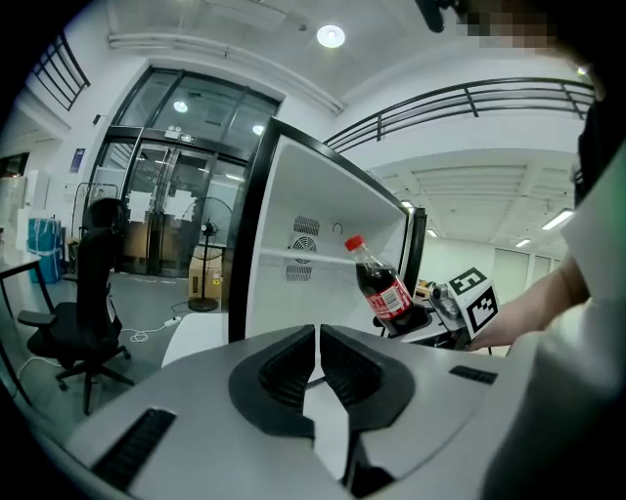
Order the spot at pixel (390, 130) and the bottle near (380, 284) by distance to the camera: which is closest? bottle near (380, 284)
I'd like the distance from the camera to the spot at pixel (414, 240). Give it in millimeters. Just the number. 362
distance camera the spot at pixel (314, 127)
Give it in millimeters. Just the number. 2973
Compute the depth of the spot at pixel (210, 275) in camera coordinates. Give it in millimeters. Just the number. 1800
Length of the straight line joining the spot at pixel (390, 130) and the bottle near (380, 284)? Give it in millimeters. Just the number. 2761
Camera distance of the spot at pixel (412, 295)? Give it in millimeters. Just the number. 359
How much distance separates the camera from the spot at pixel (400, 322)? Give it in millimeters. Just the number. 191
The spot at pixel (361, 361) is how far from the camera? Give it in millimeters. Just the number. 63
